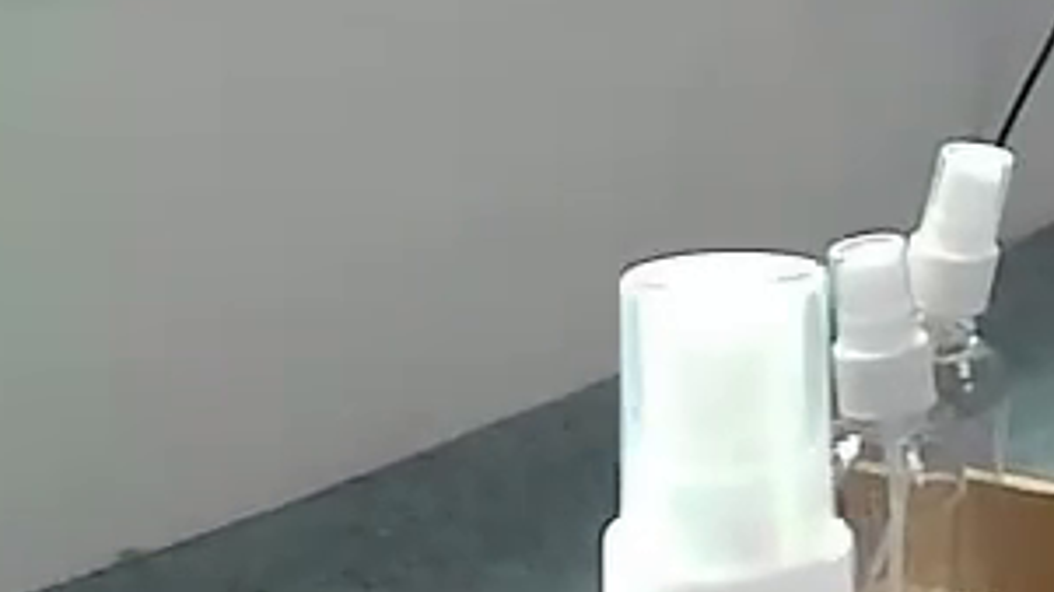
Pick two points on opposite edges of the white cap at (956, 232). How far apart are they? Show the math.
True size ~ 4.4 cm
Endpoints: (942, 315), (972, 143)
Size in pixels = sqrt((972 - 942)**2 + (315 - 143)**2) = 175 px
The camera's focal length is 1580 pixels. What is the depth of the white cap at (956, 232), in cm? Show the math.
Distance = focal length * true size / size in pixels = 1580 * 4.4 / 175 = 39.7 cm
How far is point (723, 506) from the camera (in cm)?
14.1
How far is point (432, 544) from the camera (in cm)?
55.8
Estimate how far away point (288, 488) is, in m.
0.59
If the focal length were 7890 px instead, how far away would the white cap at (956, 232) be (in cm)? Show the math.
Distance = focal length * true size / size in pixels = 7890 * 4.4 / 175 = 198.4 cm
